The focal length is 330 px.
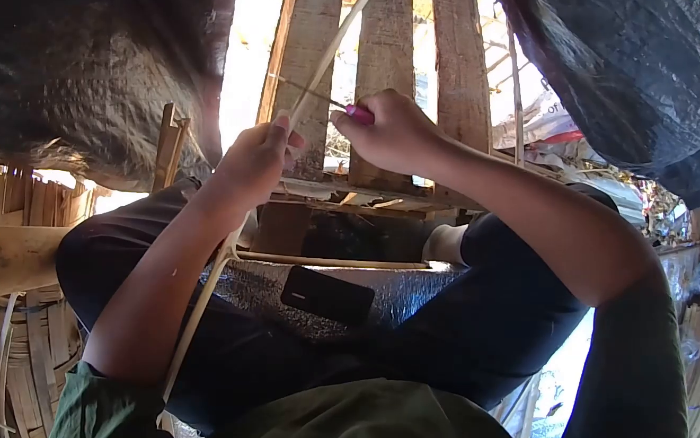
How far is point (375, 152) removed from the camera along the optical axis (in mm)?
291

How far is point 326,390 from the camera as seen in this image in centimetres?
36.4

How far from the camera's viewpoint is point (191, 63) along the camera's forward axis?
0.700m

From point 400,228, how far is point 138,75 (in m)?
0.699

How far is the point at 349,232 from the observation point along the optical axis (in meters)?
0.795

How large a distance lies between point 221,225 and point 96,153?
37.1 cm

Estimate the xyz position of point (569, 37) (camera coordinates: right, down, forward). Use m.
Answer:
(0.428, -0.313, 0.436)

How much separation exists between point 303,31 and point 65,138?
16.55 inches

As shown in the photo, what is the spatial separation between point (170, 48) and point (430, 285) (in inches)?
32.20

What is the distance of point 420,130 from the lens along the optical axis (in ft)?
0.934

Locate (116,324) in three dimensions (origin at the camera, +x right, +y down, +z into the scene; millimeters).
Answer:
(-213, 109, 238)

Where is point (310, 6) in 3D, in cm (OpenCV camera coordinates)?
(-5.5, -32.7, 42.6)

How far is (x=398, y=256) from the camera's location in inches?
31.67

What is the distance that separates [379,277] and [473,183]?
35.5 centimetres

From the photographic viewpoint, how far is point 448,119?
43.1cm

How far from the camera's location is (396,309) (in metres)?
0.594

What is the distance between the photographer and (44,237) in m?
0.274
